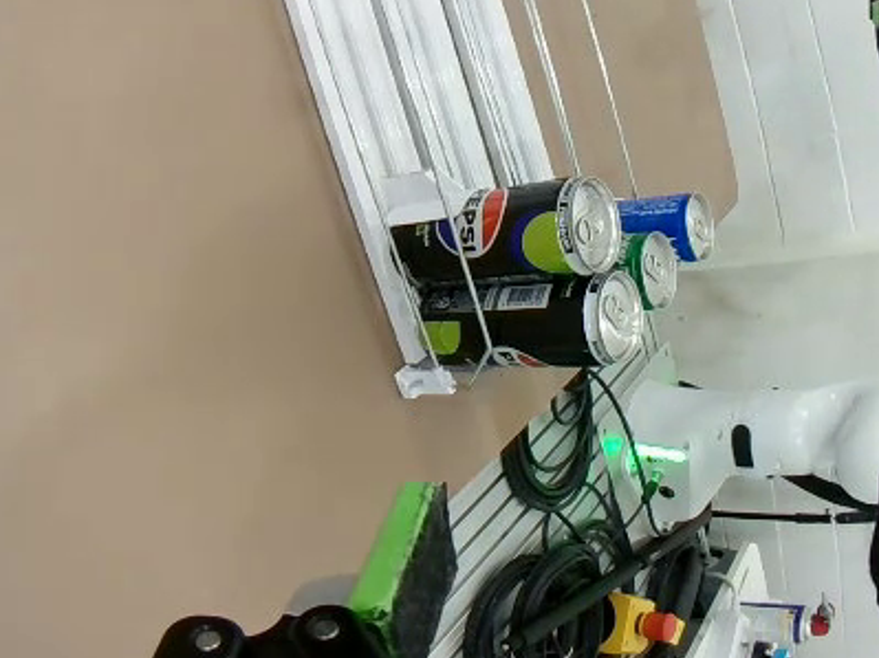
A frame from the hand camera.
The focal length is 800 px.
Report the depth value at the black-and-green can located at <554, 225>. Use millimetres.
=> 419 mm
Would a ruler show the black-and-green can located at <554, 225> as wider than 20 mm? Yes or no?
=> yes
